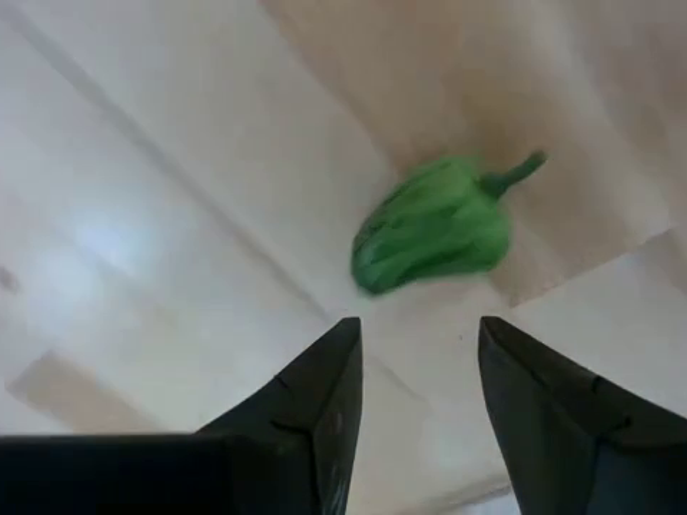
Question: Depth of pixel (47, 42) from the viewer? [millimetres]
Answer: 109 millimetres

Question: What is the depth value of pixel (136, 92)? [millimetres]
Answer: 112 millimetres

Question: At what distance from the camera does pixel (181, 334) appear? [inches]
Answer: 6 inches

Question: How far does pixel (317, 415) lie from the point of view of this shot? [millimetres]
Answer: 63 millimetres

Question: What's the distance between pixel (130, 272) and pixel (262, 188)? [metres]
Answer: 0.05 metres

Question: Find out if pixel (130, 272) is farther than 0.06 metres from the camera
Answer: Yes

